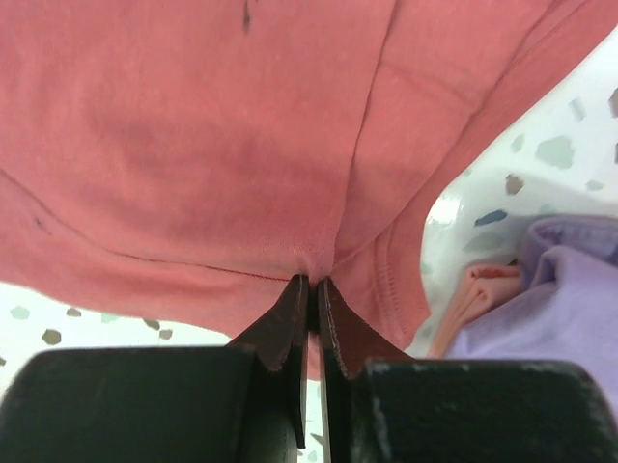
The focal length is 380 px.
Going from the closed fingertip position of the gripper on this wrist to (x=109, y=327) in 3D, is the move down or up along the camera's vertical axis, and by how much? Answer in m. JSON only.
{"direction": "down", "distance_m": 0.041}

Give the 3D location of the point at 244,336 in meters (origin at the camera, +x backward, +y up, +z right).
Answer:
(-0.086, -0.022, -0.016)

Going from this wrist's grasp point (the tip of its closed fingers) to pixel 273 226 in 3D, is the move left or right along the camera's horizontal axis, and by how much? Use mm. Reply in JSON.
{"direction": "left", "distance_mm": 21}

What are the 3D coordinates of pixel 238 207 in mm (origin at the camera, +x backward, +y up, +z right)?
(-194, 15, -40)

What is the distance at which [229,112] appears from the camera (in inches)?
7.00

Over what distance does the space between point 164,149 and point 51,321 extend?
0.511 ft

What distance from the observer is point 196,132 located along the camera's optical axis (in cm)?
18.1

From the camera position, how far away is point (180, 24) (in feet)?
0.529

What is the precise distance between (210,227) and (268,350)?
0.133m

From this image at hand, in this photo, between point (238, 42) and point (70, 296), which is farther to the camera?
point (70, 296)

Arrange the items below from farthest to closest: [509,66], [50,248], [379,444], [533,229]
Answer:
[50,248]
[533,229]
[509,66]
[379,444]

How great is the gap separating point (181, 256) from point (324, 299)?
4.86 inches

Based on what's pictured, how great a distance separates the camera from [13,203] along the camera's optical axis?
20.7cm

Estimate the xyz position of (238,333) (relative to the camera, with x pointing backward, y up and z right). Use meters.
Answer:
(-0.233, -0.059, -0.048)

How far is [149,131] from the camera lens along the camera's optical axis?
0.181 m

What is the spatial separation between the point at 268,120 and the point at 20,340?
0.234m

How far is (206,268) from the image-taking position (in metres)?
0.214

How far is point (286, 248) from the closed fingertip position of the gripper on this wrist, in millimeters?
51

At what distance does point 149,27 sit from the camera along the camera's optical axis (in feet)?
0.531

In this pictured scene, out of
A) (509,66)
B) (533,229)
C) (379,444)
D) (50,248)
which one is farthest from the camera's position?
(50,248)

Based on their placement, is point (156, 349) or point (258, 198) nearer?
point (156, 349)

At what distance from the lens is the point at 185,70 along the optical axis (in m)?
0.170

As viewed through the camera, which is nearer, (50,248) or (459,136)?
(459,136)

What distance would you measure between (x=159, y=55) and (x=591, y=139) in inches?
7.96

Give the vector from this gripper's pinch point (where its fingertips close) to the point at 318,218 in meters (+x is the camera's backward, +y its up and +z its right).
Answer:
(-0.046, 0.028, 0.002)

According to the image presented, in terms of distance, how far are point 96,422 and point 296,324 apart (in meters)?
0.065

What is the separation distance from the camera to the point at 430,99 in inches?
6.69
